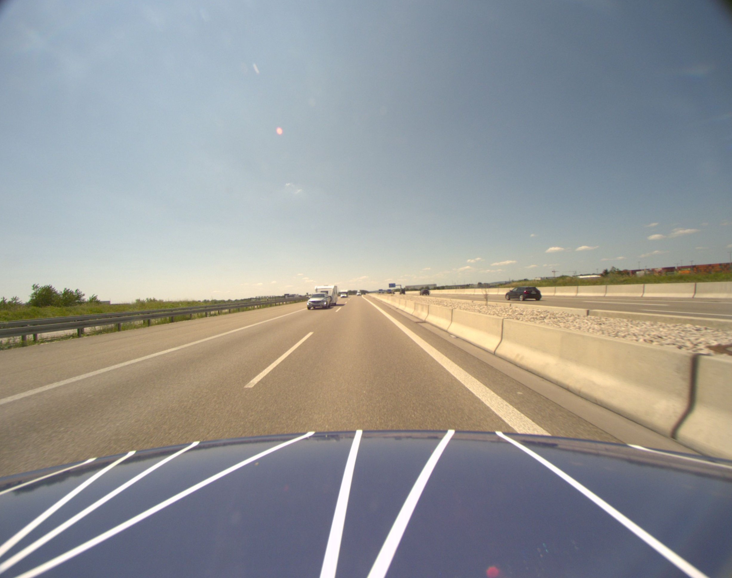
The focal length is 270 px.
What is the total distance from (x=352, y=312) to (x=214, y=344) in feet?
44.0

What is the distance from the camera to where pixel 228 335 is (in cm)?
1147

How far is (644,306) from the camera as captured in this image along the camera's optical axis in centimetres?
1613

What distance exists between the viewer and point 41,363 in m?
7.29

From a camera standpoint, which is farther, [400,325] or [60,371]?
[400,325]

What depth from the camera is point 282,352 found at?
7.71 meters

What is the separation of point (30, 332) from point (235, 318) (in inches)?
413

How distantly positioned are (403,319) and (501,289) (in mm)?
39062

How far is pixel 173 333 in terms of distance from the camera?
41.8 feet

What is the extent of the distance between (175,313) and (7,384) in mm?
13463

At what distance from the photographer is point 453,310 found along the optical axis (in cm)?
1110

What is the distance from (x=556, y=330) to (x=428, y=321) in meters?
6.79

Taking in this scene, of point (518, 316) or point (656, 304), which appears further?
point (656, 304)

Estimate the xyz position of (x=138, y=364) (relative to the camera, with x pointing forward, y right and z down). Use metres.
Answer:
(6.75, -5.81, 1.94)

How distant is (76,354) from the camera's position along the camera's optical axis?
8.51 metres

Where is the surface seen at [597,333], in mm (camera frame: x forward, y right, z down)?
(5363, 4471, 872)

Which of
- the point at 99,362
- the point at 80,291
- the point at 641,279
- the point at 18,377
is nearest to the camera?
the point at 18,377

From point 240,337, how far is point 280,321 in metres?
5.99

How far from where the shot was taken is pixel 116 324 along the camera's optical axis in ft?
44.4

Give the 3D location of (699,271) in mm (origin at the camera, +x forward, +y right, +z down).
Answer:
(23594, 27971, -1428)

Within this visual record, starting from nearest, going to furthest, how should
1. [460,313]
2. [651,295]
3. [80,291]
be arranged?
[460,313] → [651,295] → [80,291]

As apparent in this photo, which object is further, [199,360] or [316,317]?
[316,317]

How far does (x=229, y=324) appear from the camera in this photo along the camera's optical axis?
1565cm
